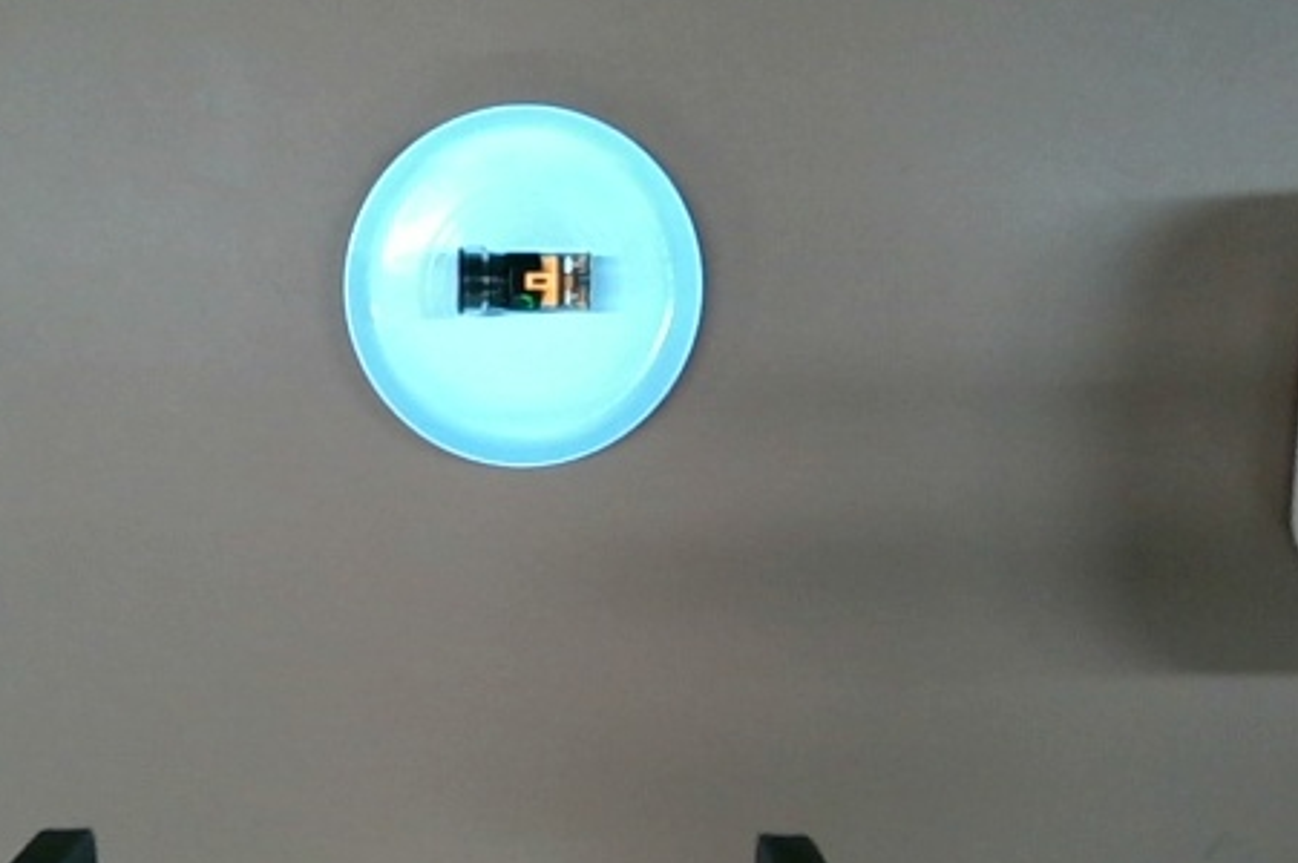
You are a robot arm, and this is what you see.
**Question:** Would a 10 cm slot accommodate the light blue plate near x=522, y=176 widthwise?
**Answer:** No.

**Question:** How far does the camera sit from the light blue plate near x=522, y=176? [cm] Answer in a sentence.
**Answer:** Looking through the camera, the light blue plate near x=522, y=176 is about 58 cm away.

